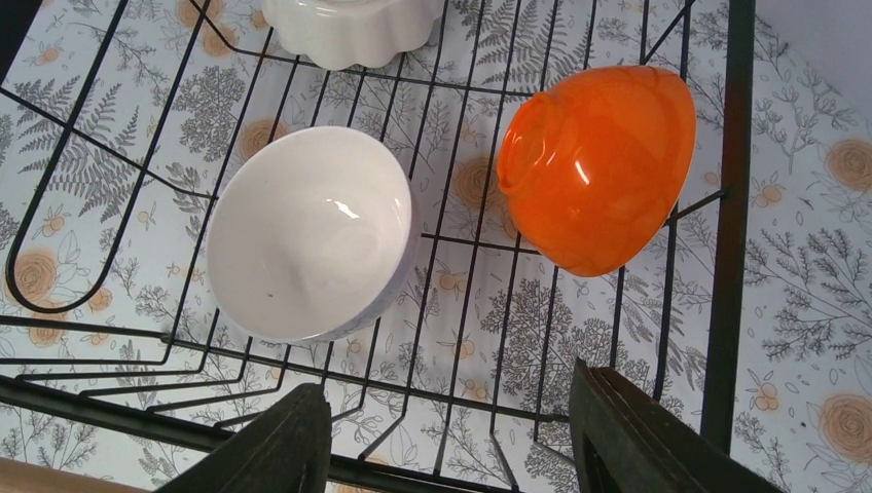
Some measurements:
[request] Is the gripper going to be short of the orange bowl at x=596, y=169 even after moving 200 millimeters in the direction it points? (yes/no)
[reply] No.
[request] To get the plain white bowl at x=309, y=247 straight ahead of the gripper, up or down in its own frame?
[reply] Down.
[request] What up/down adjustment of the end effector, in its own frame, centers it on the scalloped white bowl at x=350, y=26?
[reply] Up: 81 millimeters.
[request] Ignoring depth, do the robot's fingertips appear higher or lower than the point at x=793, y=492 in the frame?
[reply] Higher.
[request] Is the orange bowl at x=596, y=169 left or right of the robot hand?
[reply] Right.
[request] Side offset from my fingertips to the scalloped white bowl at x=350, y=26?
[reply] Left: 68 millimeters.
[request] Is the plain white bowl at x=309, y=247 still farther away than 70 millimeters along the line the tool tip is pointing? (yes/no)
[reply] Yes.
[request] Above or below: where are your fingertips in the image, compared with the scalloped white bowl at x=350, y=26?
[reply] Below.
